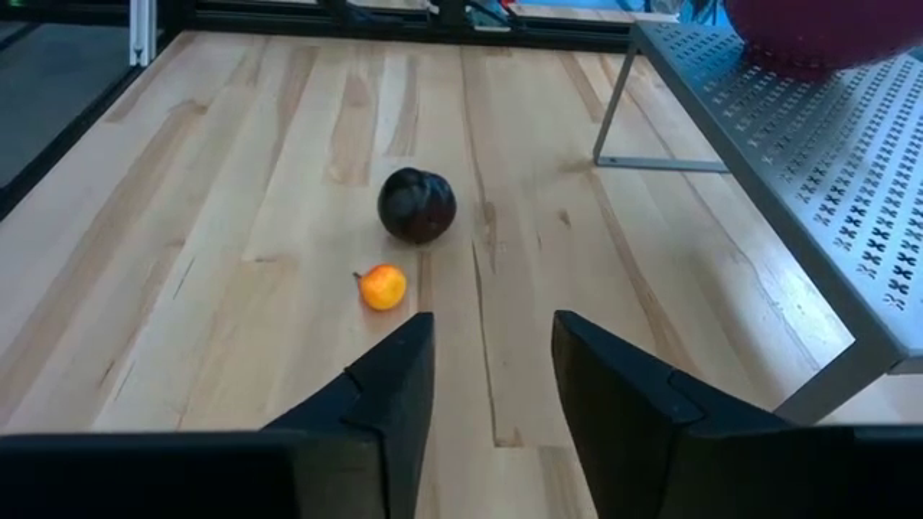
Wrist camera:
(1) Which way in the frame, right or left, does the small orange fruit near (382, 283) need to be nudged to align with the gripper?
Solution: Right.
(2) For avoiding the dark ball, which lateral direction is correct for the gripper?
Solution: Right.
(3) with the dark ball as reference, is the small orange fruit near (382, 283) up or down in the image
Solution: Down.
